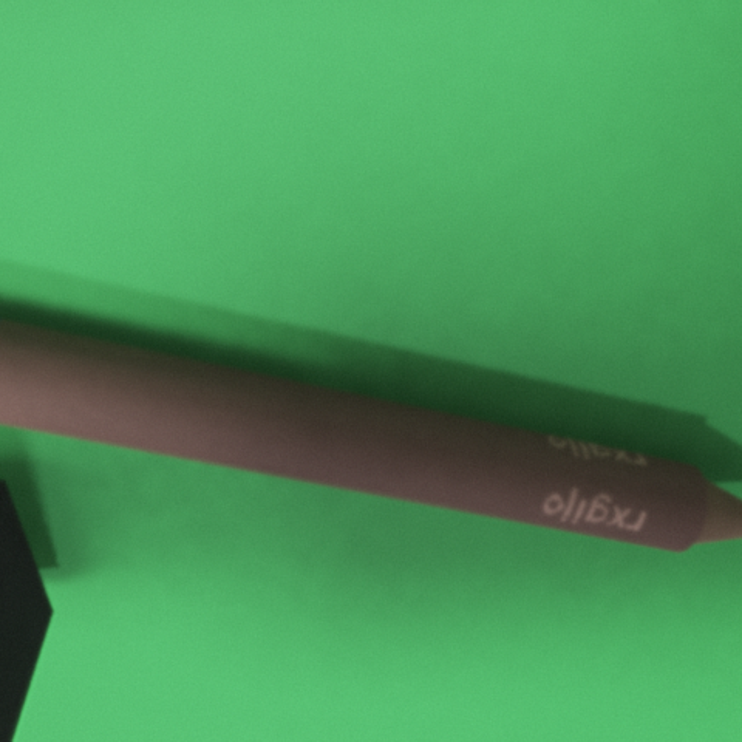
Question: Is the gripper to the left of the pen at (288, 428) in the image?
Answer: no

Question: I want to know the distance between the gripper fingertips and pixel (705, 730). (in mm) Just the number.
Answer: 66

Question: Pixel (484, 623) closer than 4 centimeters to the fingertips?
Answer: yes

